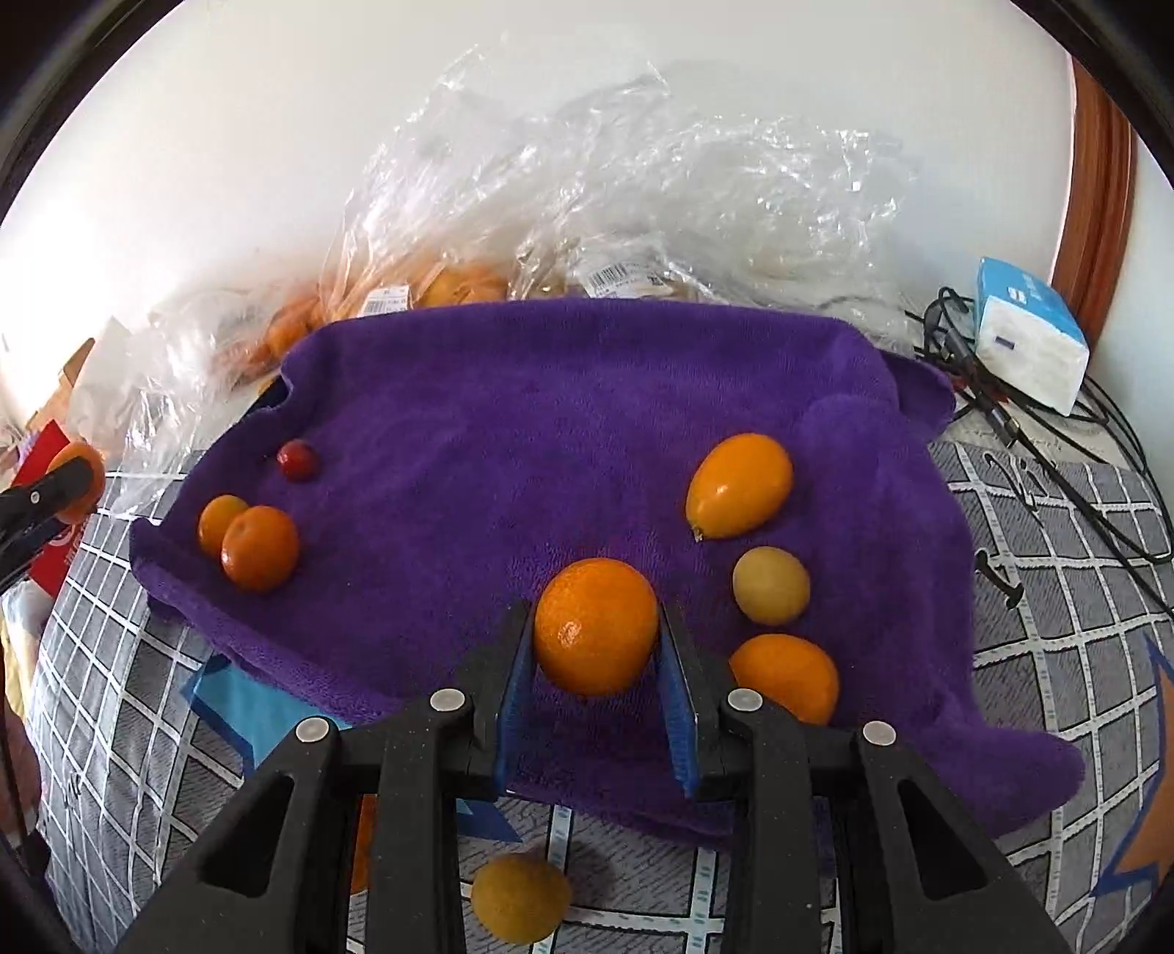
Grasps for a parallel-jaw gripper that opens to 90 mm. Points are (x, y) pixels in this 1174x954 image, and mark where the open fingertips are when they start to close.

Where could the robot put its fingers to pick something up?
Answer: [[635, 537], [810, 465]]

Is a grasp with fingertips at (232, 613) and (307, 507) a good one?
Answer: Yes

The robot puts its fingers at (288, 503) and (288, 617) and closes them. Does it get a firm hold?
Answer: Yes

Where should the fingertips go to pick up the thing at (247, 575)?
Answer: [[234, 613], [312, 510]]

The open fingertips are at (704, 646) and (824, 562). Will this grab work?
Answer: Yes

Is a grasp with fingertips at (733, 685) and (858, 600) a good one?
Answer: No

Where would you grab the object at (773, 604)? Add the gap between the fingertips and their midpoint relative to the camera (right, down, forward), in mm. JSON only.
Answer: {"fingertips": [[699, 567], [833, 625]], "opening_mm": 48, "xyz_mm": [54, 31, 135]}

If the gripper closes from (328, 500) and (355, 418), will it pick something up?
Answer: No

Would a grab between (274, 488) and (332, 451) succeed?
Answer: Yes

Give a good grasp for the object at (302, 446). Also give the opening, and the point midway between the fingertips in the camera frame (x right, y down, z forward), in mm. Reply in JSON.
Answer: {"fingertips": [[291, 511], [318, 431]], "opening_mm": 61, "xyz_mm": [-155, -17, 205]}

